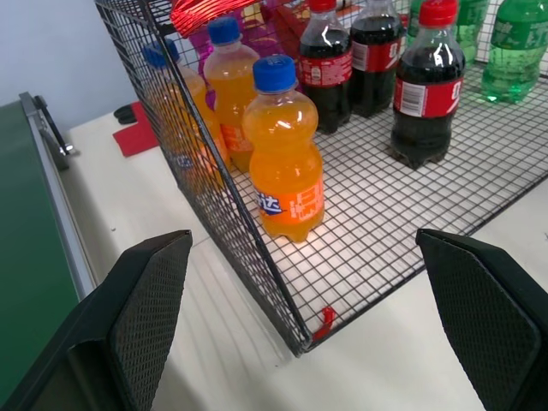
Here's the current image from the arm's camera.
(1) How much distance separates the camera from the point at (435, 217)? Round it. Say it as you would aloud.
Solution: Thirty centimetres.
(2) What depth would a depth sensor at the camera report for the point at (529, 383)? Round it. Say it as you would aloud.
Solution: Six centimetres.
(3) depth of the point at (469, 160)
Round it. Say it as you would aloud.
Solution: Thirty-five centimetres.
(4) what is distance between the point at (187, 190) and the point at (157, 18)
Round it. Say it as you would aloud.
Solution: Twenty-two centimetres.
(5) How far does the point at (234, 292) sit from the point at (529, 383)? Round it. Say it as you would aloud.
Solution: Twenty-four centimetres.
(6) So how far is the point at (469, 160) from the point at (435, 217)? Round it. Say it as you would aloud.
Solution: Ten centimetres.
